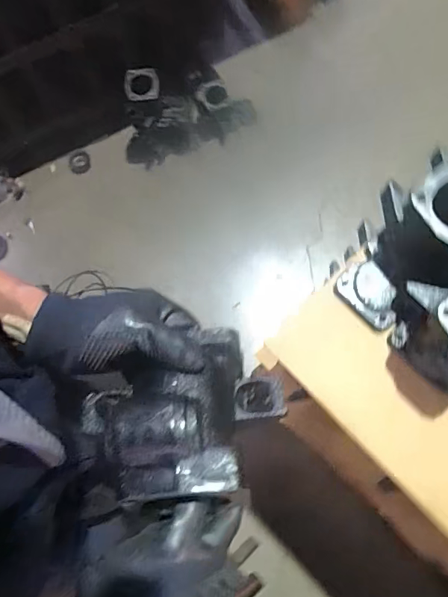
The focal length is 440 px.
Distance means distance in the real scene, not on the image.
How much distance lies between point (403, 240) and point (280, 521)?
979 millimetres

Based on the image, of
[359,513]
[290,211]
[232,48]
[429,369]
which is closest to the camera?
[429,369]

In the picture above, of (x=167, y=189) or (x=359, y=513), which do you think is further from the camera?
(x=167, y=189)

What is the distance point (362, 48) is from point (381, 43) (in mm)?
77

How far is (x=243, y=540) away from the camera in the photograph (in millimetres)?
1191

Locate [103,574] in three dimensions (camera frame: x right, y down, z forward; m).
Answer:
(-0.094, 0.216, 0.328)

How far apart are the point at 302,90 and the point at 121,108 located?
838mm

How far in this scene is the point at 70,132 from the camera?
1.384m

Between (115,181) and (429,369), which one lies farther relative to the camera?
(115,181)

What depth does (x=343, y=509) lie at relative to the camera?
1.163m

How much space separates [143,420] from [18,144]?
4.394 feet

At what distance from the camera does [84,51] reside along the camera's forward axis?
1245mm

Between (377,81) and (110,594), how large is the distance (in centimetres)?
200.5

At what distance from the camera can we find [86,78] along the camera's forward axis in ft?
4.175

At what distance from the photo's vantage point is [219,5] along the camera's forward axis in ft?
5.325

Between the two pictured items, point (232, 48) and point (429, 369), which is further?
point (232, 48)

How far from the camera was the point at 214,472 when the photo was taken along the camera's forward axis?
315 mm

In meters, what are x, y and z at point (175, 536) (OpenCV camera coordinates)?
(-0.038, 0.186, 0.328)

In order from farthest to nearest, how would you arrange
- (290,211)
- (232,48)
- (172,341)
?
(232,48)
(290,211)
(172,341)

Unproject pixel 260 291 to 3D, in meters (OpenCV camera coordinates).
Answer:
(0.126, -0.020, 1.489)

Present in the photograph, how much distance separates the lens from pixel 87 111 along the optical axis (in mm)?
1336

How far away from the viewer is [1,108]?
4.314ft

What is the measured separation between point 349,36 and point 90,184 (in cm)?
110.9
